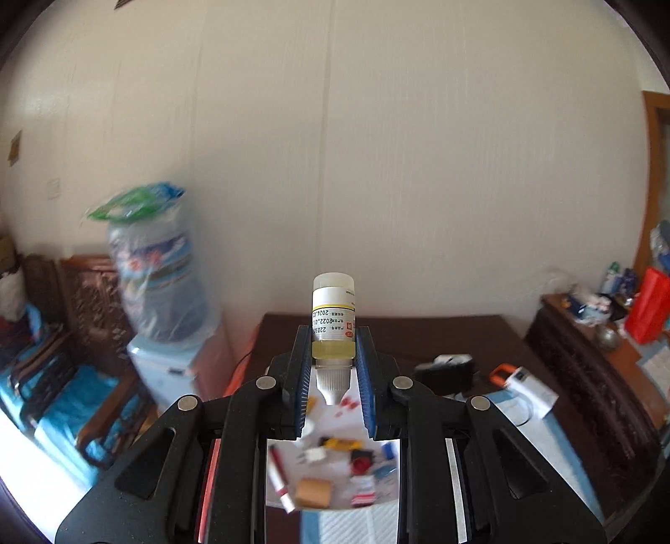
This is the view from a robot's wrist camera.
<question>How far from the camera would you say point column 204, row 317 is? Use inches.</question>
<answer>26.1 in</answer>
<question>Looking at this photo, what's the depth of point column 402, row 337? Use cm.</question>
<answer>68.9 cm</answer>
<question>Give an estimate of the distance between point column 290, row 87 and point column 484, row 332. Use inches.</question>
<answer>36.2 in</answer>
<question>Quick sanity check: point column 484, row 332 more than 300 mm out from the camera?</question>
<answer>Yep</answer>
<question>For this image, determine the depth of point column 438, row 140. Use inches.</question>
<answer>23.7 in</answer>
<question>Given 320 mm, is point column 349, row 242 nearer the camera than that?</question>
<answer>Nope</answer>
